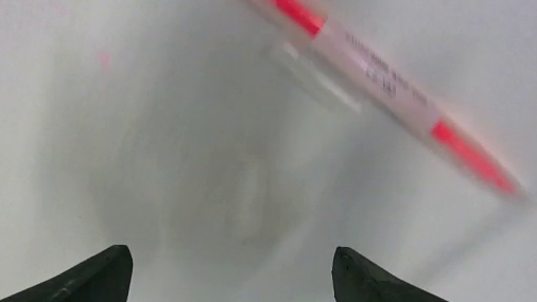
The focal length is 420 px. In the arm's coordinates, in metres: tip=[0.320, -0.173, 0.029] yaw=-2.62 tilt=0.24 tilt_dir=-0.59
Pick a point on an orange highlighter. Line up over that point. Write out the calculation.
Orange highlighter: pixel (331, 39)
Going straight down, the gripper lands at: (238, 209)
Gap right in the image ≈ 0.030 m
Gap up in the image ≈ 0.068 m
Image right, in the arm's axes = (cos(yaw), sin(yaw)) = (cos(-2.62), sin(-2.62)) = (-0.867, -0.498)
Image up, in the arm's axes = (-sin(yaw), cos(yaw)) = (0.498, -0.867)
Move = gap right × image right + gap up × image up = 0.030 × (-0.867, -0.498) + 0.068 × (0.498, -0.867) = (0.008, -0.074) m
Target = tip + move = (0.320, -0.173) + (0.008, -0.074) = (0.328, -0.247) m
Length of the move = √(0.008² + (-0.074)²) = 0.074 m
Lined up already (within 0.02 m)? 0.074 ≥ 0.02, so no
